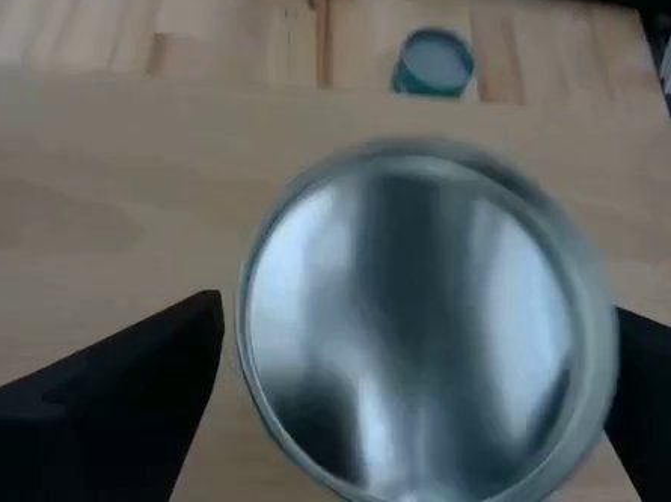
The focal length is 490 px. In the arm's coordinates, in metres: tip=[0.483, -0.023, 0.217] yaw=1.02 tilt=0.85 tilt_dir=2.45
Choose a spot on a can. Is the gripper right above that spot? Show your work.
Can: pixel (425, 353)
Where the gripper would land: (405, 320)
Offset right in the image ~ -0.004 m
Offset up in the image ~ -0.015 m
Image right, in the arm's axes = (cos(yaw), sin(yaw)) = (cos(1.02), sin(1.02)) = (0.523, 0.852)
Image up, in the arm's axes = (-sin(yaw), cos(yaw)) = (-0.852, 0.523)
Move = offset right * image right + offset up * image up = -0.004 * (0.523, 0.852) + (-0.015) * (-0.852, 0.523) = (0.011, -0.011) m
New position = tip + move = (0.483, -0.023) + (0.011, -0.011) = (0.494, -0.034) m
Distance to move = sqrt(0.011**2 + (-0.011)**2) = 0.016 m
Lined up (within 0.02 m)? 0.016 < 0.02, so yes
